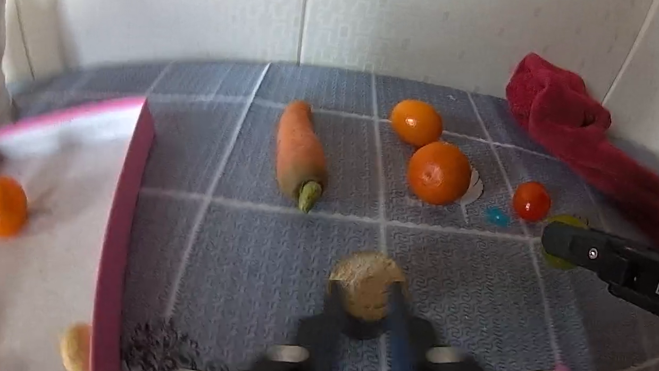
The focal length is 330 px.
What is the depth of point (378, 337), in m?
0.147
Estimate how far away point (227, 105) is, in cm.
23.9
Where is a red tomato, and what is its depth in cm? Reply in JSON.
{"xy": [532, 202], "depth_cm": 20.4}
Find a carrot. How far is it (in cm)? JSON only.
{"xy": [302, 168], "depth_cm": 17.3}
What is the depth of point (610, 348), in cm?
15.7
